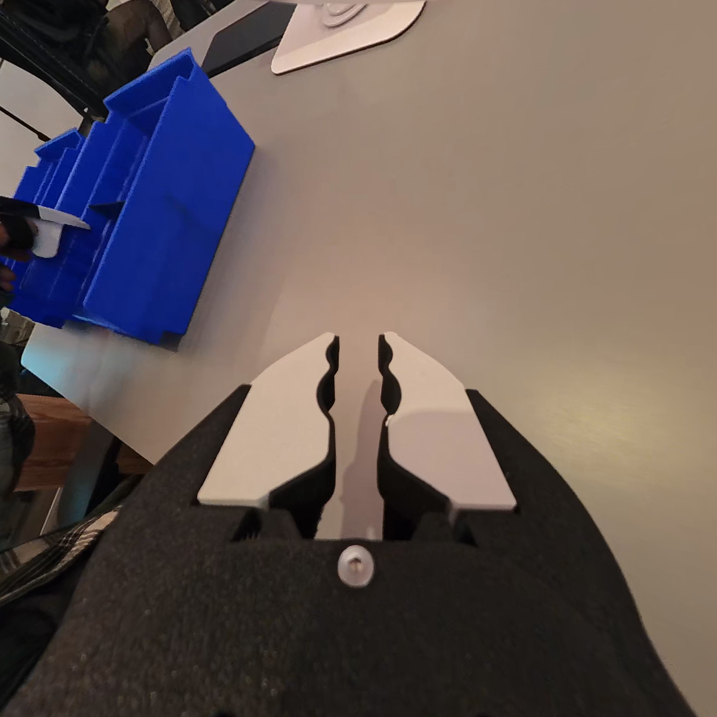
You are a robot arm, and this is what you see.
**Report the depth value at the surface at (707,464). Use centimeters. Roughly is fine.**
14

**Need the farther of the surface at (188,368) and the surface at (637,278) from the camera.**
surface at (188,368)

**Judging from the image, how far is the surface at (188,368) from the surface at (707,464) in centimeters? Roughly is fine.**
41

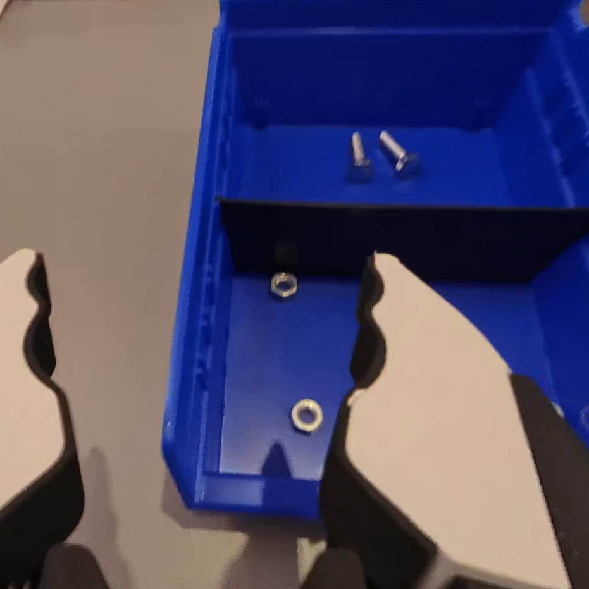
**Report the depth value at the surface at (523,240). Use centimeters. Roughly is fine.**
30

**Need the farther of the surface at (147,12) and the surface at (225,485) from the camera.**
surface at (147,12)

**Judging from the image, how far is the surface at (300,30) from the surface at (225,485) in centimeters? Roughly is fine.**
28

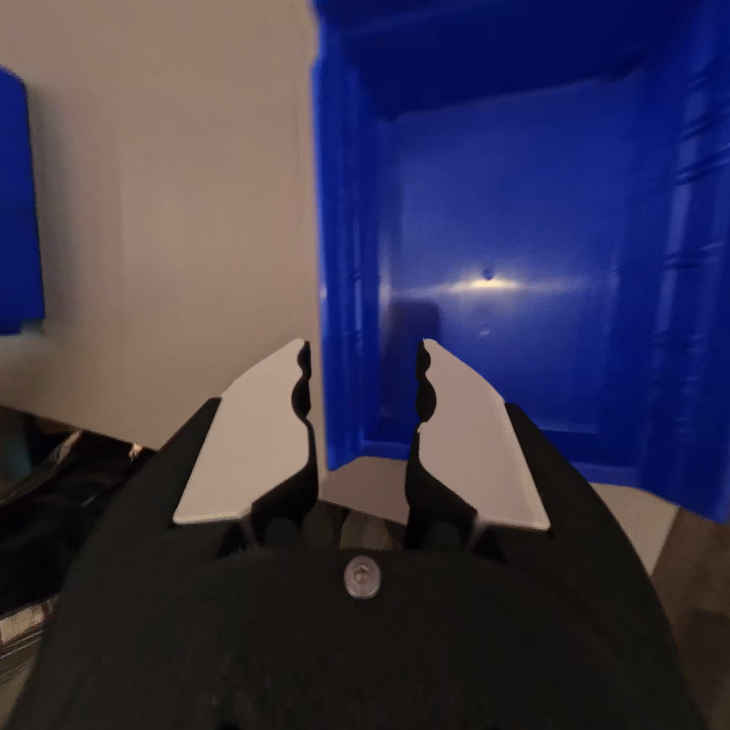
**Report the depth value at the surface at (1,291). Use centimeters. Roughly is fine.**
35

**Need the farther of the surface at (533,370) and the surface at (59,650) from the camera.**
surface at (533,370)

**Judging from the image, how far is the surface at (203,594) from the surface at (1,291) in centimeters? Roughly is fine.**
51

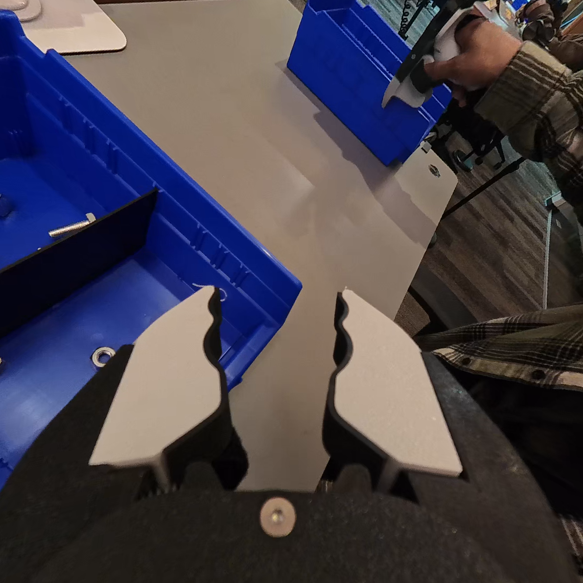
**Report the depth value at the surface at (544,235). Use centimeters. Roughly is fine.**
321

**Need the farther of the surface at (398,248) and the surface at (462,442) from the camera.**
surface at (398,248)

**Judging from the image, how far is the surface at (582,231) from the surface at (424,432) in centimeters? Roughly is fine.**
489

